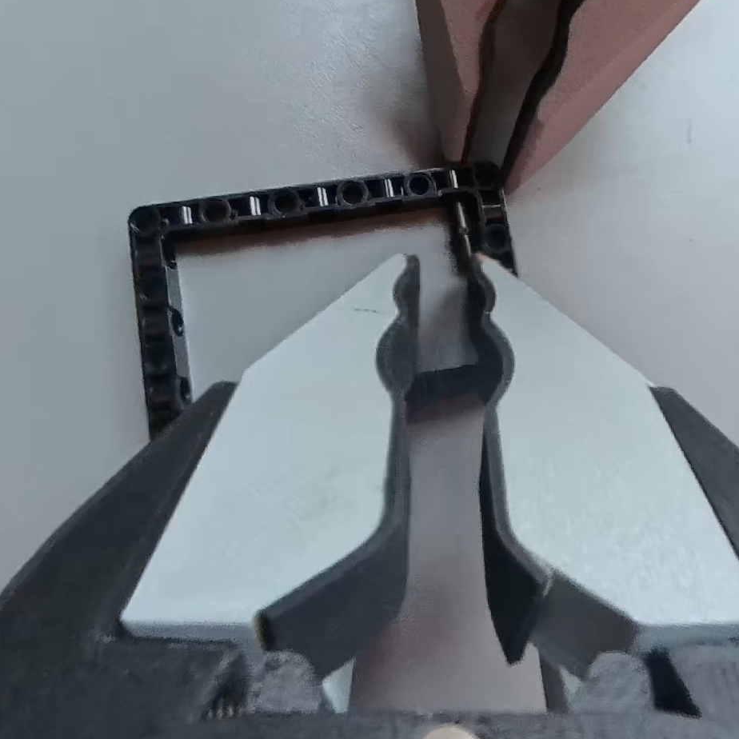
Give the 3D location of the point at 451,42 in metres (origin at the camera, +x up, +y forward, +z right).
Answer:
(0.069, 0.128, 0.017)

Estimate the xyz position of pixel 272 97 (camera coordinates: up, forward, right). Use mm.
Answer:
(70, 163, -24)

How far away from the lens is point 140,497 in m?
0.082

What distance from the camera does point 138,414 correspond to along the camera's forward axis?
159 millimetres

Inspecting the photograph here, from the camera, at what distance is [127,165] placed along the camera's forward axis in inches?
6.47

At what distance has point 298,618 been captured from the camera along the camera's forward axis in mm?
69

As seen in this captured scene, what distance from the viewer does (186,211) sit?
15.6 cm

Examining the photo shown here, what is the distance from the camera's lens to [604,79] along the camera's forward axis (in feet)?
0.413

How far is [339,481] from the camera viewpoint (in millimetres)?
82

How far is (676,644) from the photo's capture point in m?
0.062

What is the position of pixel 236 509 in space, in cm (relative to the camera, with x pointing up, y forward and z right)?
(-1.6, 8.0, -1.5)

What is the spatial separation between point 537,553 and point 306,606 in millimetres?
25

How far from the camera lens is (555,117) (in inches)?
5.19
